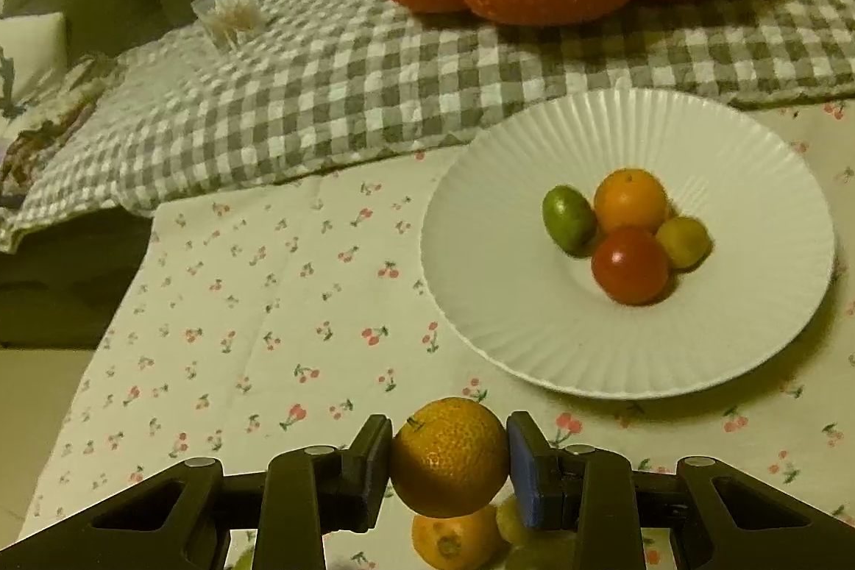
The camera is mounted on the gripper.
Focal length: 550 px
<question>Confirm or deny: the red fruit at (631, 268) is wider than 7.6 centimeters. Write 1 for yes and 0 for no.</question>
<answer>0</answer>
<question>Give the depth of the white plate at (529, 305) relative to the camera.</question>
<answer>26.7 centimeters</answer>
